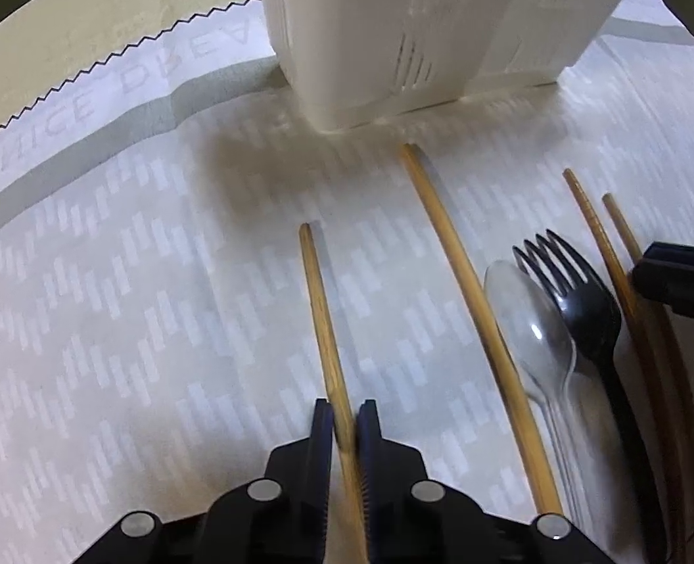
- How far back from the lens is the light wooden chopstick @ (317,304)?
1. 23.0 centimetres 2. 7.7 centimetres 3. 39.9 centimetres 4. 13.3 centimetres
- 4
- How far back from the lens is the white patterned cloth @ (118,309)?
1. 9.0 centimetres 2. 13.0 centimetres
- 2
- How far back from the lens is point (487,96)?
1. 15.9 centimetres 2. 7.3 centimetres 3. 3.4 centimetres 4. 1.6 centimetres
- 1
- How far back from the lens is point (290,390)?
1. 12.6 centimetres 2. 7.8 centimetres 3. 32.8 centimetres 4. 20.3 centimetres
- 1
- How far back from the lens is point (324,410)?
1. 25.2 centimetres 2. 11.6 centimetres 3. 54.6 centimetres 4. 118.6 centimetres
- 2
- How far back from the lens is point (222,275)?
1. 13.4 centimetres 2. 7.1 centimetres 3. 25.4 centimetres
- 1
